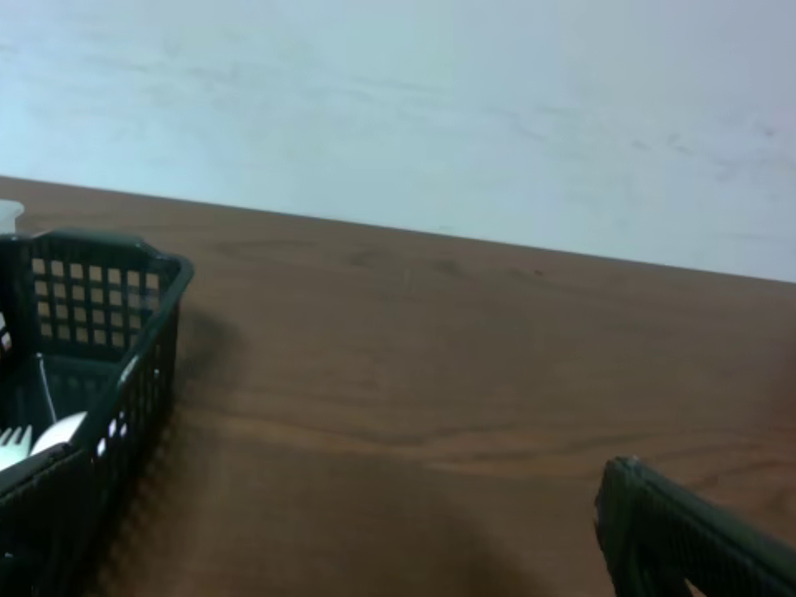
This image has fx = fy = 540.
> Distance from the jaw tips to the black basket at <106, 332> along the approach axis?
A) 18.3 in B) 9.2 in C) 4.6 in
B
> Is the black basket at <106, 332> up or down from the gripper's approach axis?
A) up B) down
B
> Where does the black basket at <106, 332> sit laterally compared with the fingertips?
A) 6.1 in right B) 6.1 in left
B
